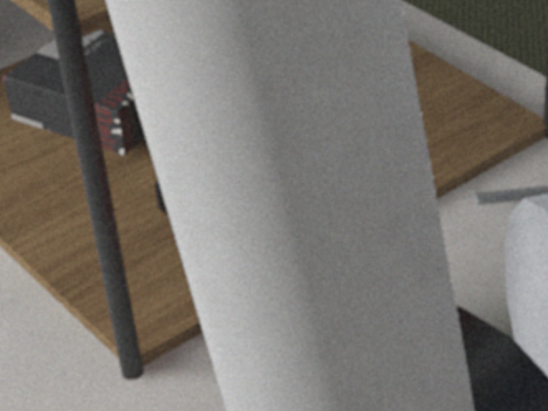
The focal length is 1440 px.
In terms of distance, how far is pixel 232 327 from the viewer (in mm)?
358

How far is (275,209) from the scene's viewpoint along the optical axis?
33.2 cm

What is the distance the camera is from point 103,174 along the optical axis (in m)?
0.630

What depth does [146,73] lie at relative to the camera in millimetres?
328

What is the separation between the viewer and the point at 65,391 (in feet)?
2.300

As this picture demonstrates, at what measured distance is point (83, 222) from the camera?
0.791 meters

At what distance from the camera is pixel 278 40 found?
12.27 inches
